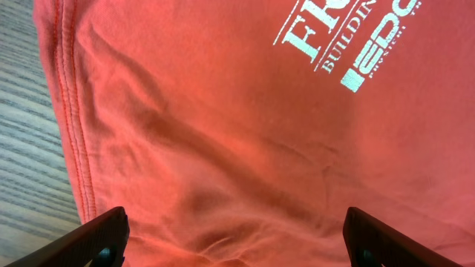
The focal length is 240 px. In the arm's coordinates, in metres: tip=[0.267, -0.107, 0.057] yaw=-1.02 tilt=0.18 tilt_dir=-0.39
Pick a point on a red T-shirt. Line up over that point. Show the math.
Red T-shirt: at (257, 114)
Spot straight below the gripper: (221, 148)
Gap right in the image ≈ 0.024 m
Gap up in the image ≈ 0.024 m
Image right, in the arm's axes = (cos(yaw), sin(yaw)) = (cos(-1.02), sin(-1.02)) = (0.523, -0.852)
Image up, in the arm's axes = (-sin(yaw), cos(yaw)) = (0.852, 0.523)
Move = gap right × image right + gap up × image up = 0.024 × (0.523, -0.852) + 0.024 × (0.852, 0.523) = (0.033, -0.008) m
Goal = tip + move = (0.267, -0.107) + (0.033, -0.008) = (0.300, -0.115) m
Length of the move = √(0.033² + (-0.008)²) = 0.034 m
Already lined up (within 0.02 m)? 0.034 ≥ 0.02, so no
